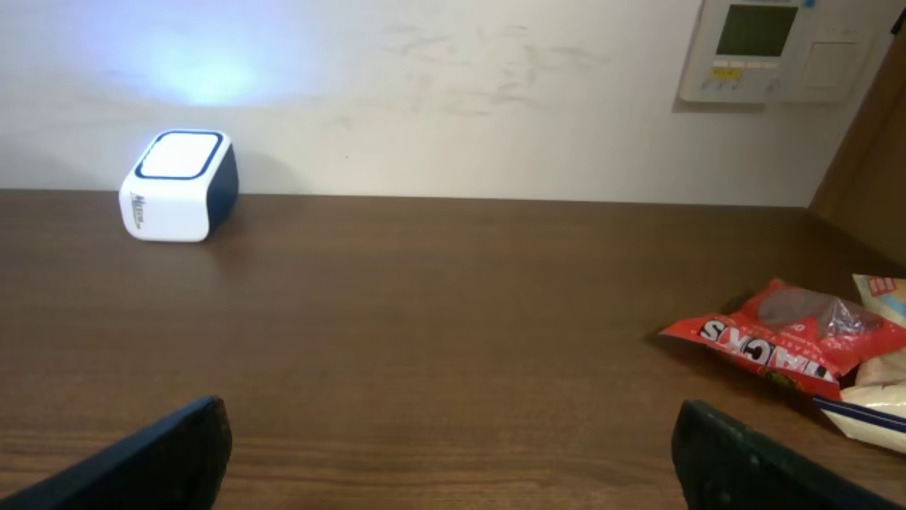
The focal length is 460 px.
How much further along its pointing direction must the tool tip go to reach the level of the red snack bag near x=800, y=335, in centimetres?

Along the gripper's pointing direction, the red snack bag lies ahead of the fingertips by 20.1 cm.

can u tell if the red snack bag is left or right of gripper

Measured against the claw, the red snack bag lies right.

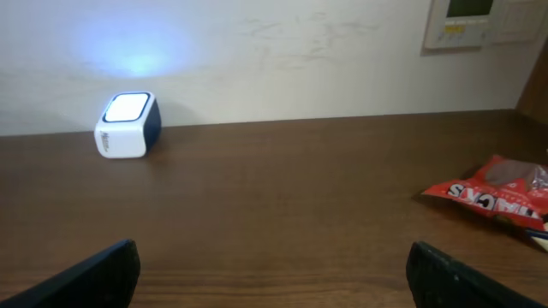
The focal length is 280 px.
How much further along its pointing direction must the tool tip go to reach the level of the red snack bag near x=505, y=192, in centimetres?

Along the gripper's pointing direction, the red snack bag lies ahead of the fingertips by 19.4 cm.

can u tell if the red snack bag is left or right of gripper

Measured against the claw, the red snack bag lies right.

